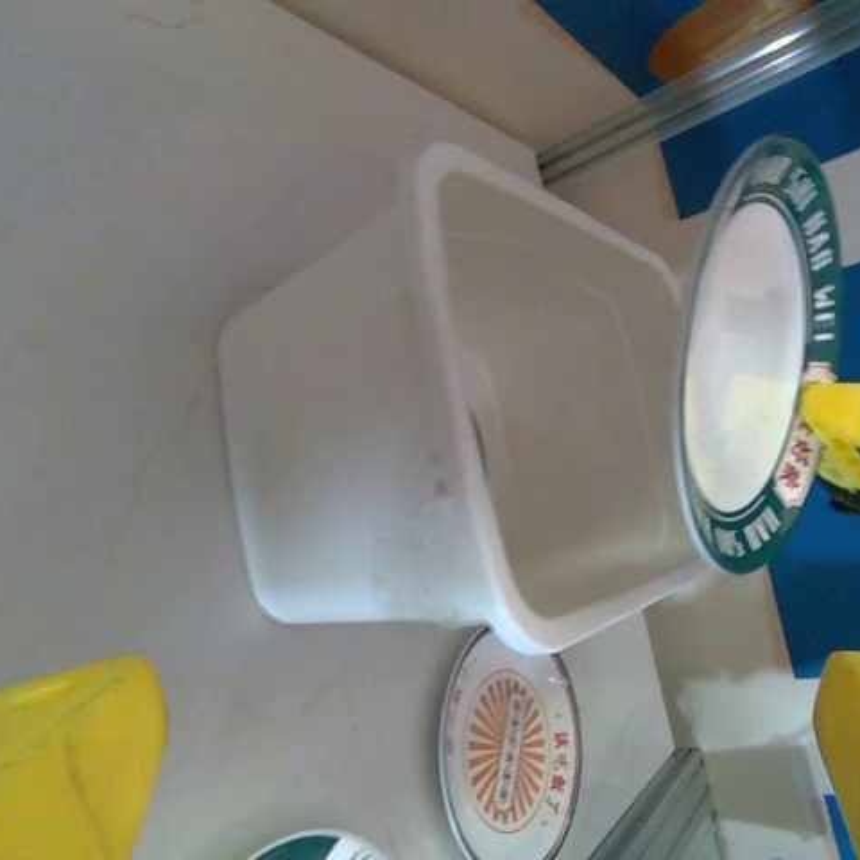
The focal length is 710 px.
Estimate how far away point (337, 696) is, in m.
0.42
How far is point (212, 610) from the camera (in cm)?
36.4
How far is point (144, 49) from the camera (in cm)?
41.1
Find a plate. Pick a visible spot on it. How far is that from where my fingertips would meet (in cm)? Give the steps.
Where the fingertips would meet: pixel (489, 691), depth ≈ 9.4 cm
Plate: pixel (765, 305), depth ≈ 32.4 cm
Forward = object depth − fingertip depth = 32.4 − 9.4 = 23.0 cm
Right of the fingertips ≈ 13.2 cm
Down from the fingertips ≈ -9.2 cm
Distance = √(forward² + right² + down²) = √(23.0² + 13.2² + (-9.2)²) = 28.1 cm
